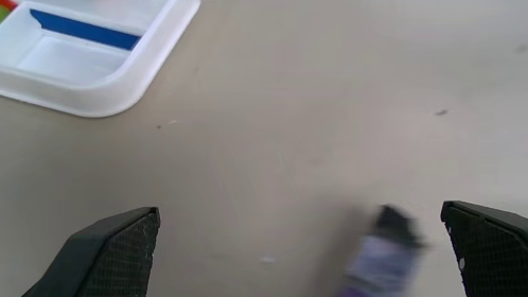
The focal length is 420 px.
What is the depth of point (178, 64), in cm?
19.3
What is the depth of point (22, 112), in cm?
18.3
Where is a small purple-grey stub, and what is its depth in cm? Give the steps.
Pixel: (373, 279)
Opposite edges: (348, 265), (406, 294)
Size in pixels = √((406 - 348)² + (294 - 265)²) = 65 px
Actual size ≈ 2.0 cm
Depth = focal length × actual size / size in pixels = 420 × 2.0 / 65 = 12.9 cm
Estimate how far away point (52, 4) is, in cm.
20.9
